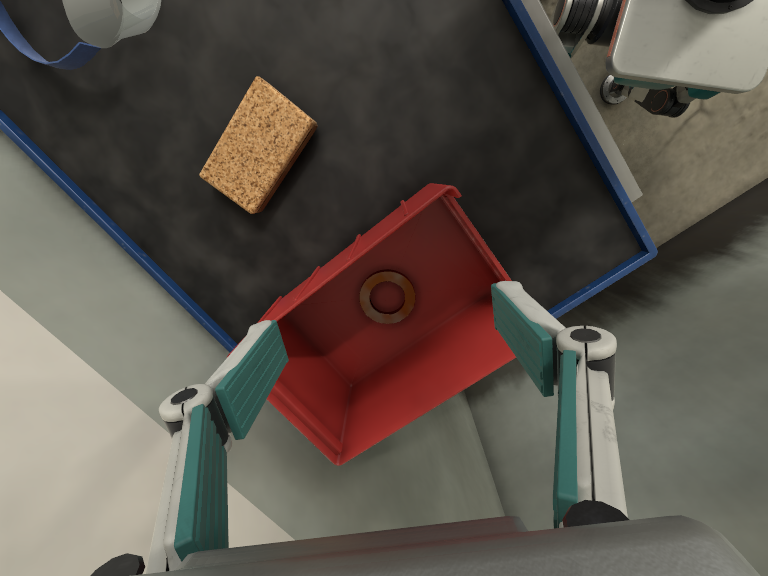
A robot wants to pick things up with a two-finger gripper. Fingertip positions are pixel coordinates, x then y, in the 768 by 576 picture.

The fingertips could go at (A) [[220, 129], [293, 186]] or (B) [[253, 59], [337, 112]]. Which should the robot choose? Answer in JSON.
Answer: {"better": "A", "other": "slips"}

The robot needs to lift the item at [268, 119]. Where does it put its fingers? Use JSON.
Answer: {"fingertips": [[226, 122], [298, 177]]}

